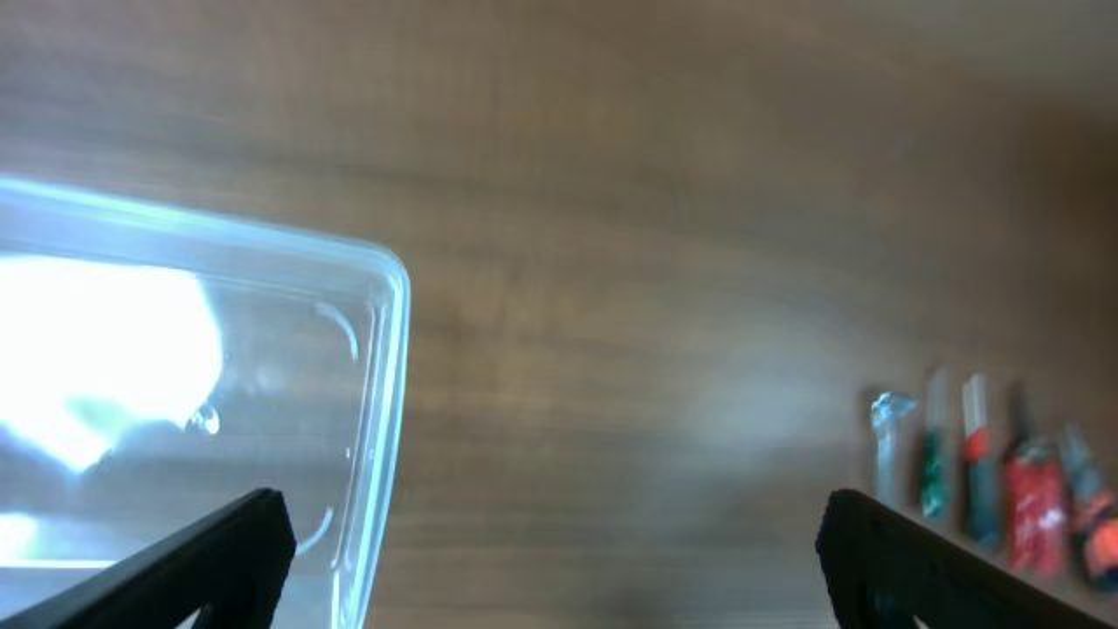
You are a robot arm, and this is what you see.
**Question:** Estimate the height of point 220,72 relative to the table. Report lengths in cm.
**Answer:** It's 0.0 centimetres up.

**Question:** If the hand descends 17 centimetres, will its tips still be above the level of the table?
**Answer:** yes

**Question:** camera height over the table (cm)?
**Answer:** The camera is at 37.1 centimetres.

